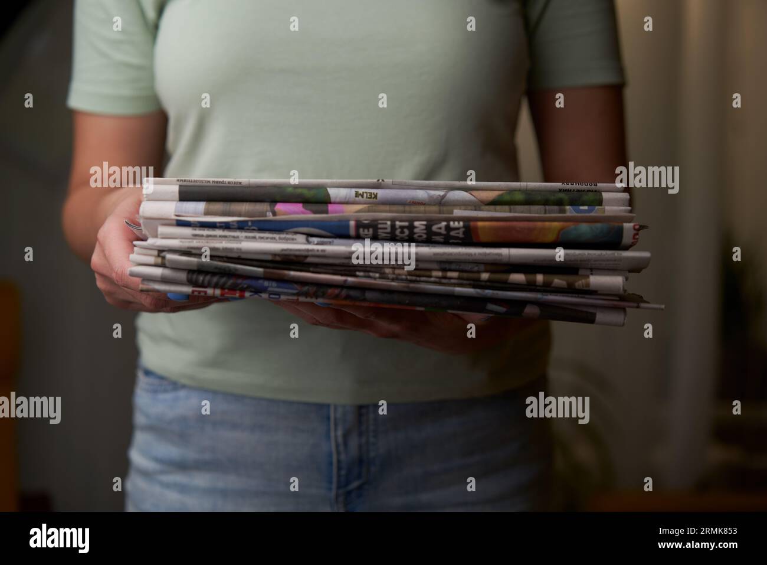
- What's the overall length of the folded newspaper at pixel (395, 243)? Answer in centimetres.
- approximately 36.3 centimetres
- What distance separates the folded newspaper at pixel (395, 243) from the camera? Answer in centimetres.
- approximately 66.4 centimetres
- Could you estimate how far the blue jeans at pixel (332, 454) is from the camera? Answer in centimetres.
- approximately 84.7 centimetres
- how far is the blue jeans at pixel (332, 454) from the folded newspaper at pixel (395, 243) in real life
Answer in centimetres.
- approximately 26.1 centimetres
